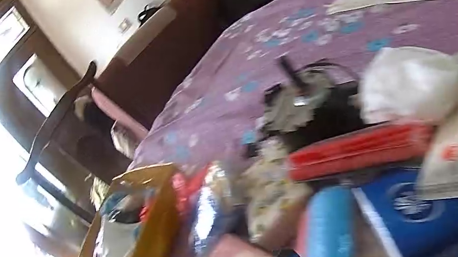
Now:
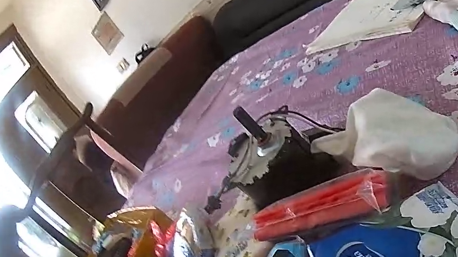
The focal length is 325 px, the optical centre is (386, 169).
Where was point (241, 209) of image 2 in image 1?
[273, 158]
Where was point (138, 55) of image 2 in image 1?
[140, 15]
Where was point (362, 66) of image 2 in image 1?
[390, 28]
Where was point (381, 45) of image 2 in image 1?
[408, 9]
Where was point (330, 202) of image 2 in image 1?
[381, 149]
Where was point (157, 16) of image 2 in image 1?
out of view
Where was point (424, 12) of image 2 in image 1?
out of view
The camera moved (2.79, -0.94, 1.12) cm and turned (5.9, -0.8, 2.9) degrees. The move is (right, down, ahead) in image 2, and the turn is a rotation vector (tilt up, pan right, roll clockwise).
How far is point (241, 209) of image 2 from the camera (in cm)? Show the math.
In image 1: (273, 158)
Lens distortion: too large to triangulate
Depth ≈ 22.9 cm
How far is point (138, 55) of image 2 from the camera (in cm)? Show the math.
In image 1: (140, 15)
Lens distortion: too large to triangulate
Depth ≈ 173.8 cm
